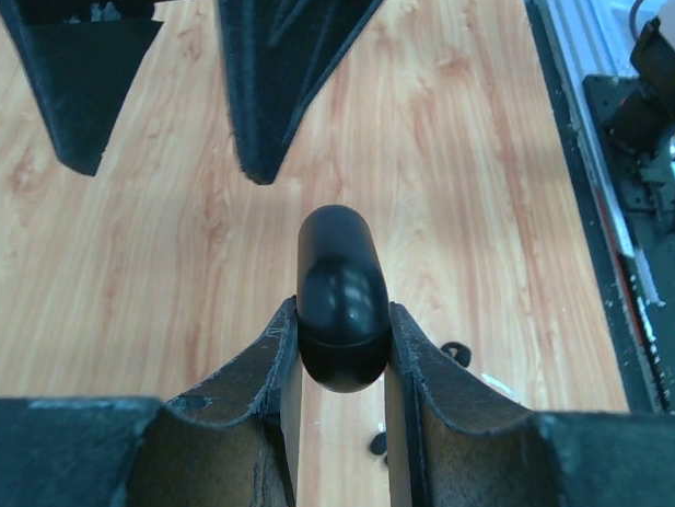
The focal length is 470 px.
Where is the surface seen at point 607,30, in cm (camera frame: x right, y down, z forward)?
(37.1, -30.7, 63.5)

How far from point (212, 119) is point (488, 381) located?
0.378m

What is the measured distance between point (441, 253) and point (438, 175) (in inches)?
3.67

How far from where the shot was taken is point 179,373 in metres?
0.379

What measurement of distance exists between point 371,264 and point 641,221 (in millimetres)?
469

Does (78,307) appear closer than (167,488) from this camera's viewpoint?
No

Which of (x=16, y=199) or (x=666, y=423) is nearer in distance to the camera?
(x=666, y=423)

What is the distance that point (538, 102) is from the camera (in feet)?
1.823

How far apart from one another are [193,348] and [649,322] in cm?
41.0

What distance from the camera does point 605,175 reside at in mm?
505

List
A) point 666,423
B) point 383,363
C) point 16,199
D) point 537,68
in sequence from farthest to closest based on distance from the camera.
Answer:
point 537,68 > point 16,199 > point 383,363 > point 666,423

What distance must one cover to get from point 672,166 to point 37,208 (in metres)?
0.653

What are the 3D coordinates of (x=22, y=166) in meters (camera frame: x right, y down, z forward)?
(-0.304, -0.083, 0.462)

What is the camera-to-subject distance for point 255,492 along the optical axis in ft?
0.202

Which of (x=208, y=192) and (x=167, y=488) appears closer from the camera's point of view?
(x=167, y=488)

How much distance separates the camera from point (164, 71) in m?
0.536

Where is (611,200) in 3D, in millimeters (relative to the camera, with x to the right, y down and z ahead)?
(291, -56, 491)

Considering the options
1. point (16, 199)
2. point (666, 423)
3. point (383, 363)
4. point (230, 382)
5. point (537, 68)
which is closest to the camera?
point (666, 423)

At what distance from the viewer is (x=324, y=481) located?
34.9 centimetres

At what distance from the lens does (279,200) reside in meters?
0.465

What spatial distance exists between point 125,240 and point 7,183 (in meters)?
0.134

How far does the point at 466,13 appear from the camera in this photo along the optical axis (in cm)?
62.9

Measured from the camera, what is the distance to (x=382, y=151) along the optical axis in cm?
50.3
